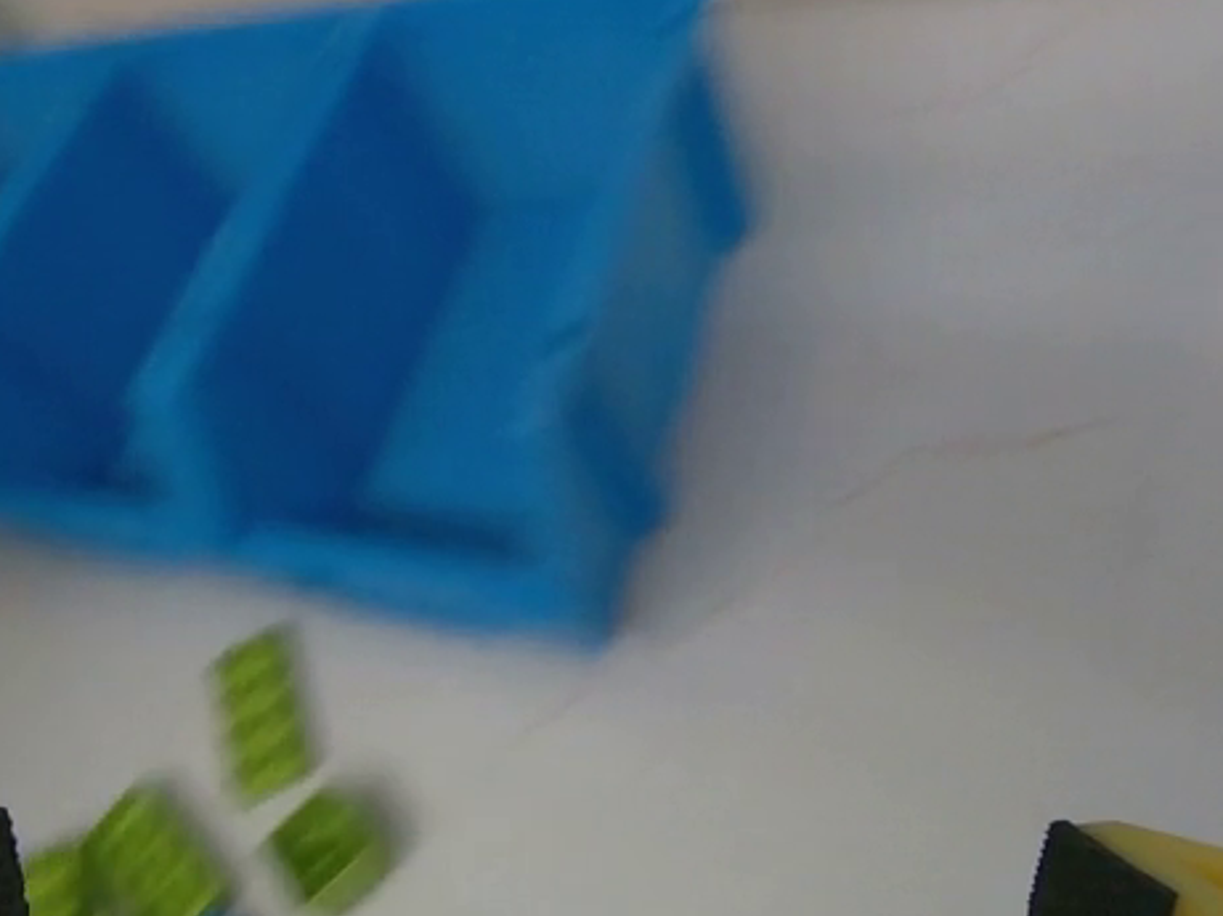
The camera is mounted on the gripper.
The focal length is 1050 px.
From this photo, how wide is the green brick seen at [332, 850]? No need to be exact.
4 centimetres

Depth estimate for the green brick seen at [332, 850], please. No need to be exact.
35 centimetres

